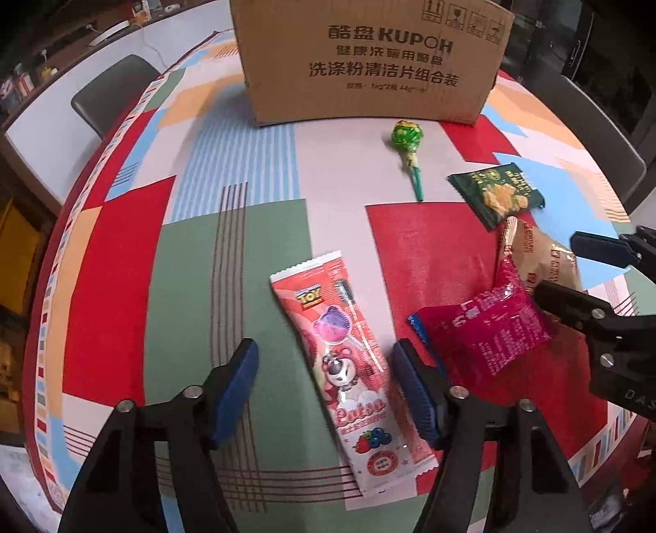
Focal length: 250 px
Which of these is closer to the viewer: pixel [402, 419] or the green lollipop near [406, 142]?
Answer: Pixel [402, 419]
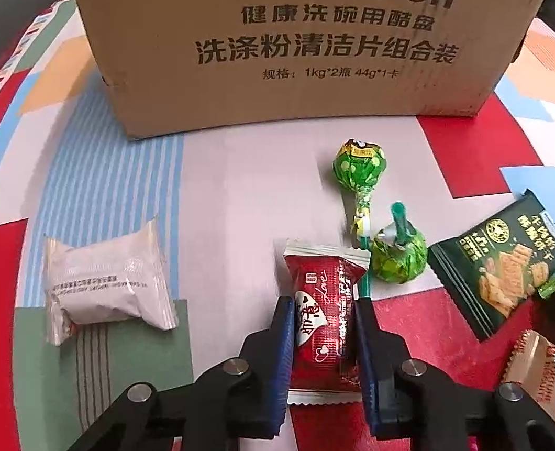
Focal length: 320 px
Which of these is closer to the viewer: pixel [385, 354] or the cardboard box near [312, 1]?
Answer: Pixel [385, 354]
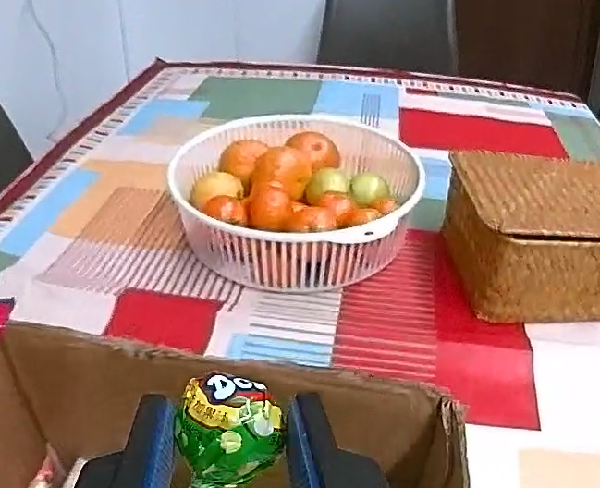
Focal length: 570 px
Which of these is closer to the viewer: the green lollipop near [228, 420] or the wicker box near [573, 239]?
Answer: The green lollipop
